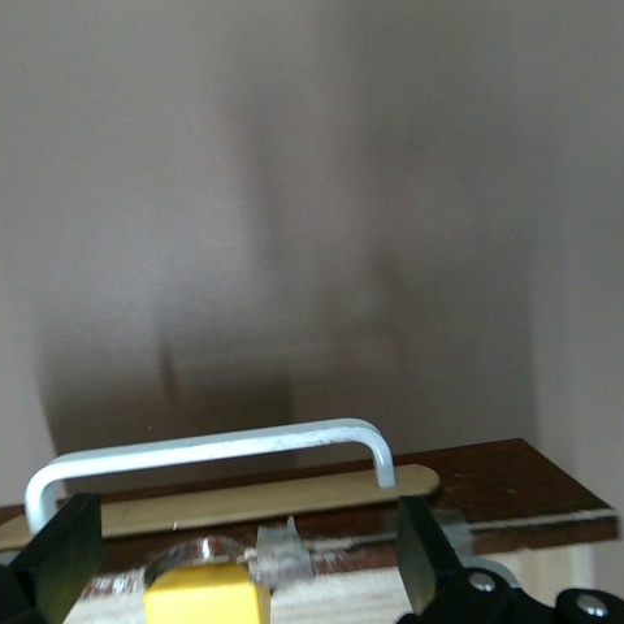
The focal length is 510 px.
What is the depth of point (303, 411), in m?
0.371
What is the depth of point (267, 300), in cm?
35.6
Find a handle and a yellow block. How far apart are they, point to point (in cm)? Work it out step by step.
Handle: pixel (339, 429), depth ≈ 22.5 cm
Yellow block: pixel (219, 592), depth ≈ 21.3 cm
Gap in the image plane ≈ 8.5 cm
Depth gap = 22.5 − 21.3 = 1.2 cm
Distance = √(gap in the image plane² + depth gap²) = √(8.5² + 1.2²) = 8.6 cm
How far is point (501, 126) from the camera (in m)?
0.335
